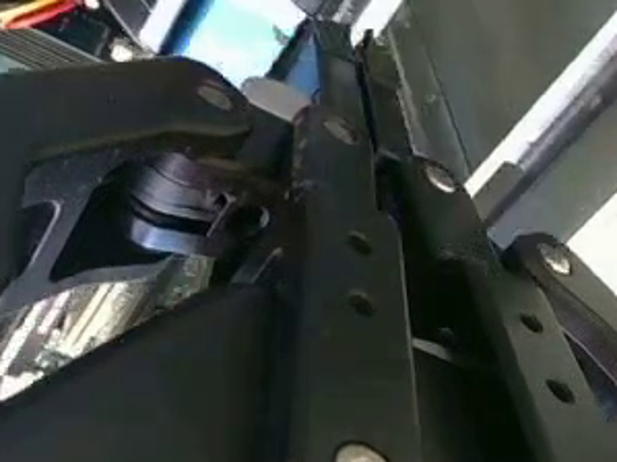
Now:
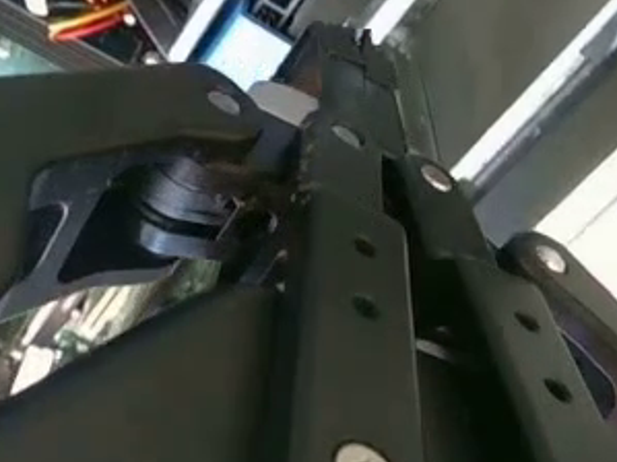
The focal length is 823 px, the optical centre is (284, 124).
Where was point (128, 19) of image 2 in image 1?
[91, 2]
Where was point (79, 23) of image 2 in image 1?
[33, 9]
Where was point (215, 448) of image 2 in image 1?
on the gripper
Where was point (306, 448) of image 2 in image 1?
on the gripper
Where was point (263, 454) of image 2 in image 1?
on the gripper
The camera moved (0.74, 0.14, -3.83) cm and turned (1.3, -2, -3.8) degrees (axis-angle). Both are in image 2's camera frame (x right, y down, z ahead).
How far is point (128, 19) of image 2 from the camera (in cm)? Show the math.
Match in image 1: (91, 2)
Lens distortion: small
Without the rotation = (91, 2) rotated by (-1.3, 2, 3.8) degrees = (129, 10)
Shift in y = 10 − 19 = -9 px, too small to triangulate
Depth by eye ≈ 35.1 cm
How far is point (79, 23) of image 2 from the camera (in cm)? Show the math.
Match in image 1: (33, 9)
Lens distortion: small
Without the rotation = (33, 9) rotated by (-1.3, 2, 3.8) degrees = (72, 14)
Shift in y = 14 − 23 = -9 px, too small to triangulate
Depth by eye ≈ 29.2 cm
